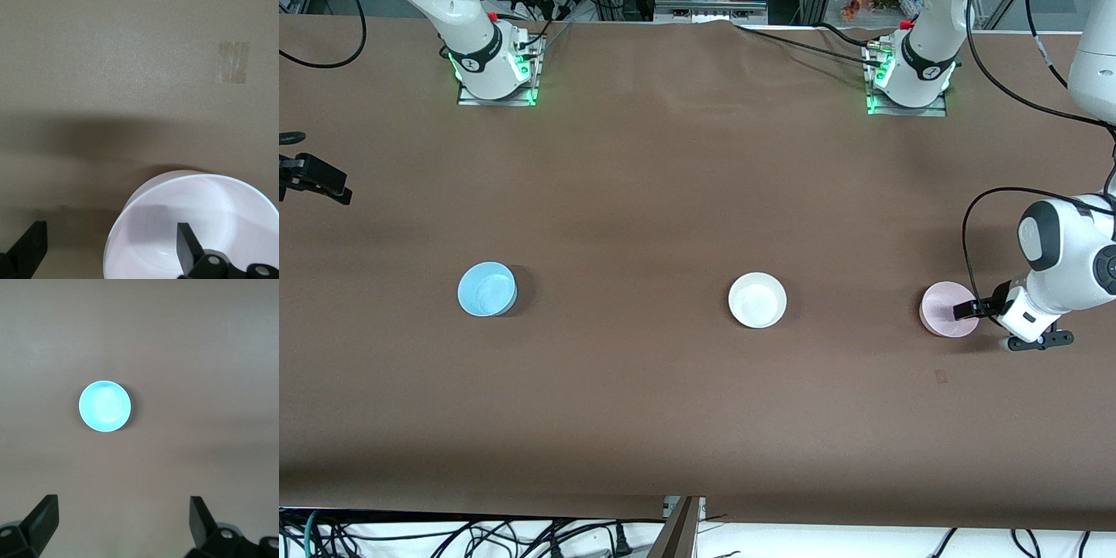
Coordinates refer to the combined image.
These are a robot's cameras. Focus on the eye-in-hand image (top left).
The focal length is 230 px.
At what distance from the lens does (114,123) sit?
6.66 inches

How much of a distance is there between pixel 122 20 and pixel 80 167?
11.1 cm

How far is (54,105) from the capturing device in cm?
16.3

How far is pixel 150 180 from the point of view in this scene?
0.565ft

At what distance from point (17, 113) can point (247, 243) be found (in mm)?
201

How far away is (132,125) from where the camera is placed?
0.561ft

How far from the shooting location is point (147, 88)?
0.549 feet

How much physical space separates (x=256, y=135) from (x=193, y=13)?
104mm

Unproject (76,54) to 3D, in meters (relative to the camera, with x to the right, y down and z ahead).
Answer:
(-0.045, -0.060, 0.159)

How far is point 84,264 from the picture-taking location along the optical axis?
7.30 inches

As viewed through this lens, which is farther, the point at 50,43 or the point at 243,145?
the point at 243,145

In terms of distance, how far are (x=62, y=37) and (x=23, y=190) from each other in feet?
0.389

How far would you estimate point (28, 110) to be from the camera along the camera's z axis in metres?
0.161

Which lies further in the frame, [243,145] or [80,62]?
[243,145]

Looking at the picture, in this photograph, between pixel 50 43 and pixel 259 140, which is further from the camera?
pixel 259 140

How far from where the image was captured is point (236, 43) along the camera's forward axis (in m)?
0.169

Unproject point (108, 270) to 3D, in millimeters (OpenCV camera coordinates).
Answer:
(-21, 89, 151)
